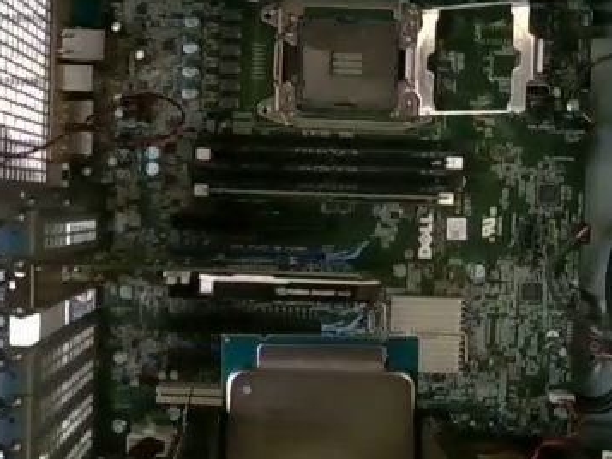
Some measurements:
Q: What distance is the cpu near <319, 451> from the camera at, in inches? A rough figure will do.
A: 6 inches
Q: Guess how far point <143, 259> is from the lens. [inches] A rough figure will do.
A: 16 inches
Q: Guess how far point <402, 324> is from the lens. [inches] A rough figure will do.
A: 16 inches
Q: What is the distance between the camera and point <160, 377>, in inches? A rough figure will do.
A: 15 inches
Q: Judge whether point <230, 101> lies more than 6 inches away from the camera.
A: yes
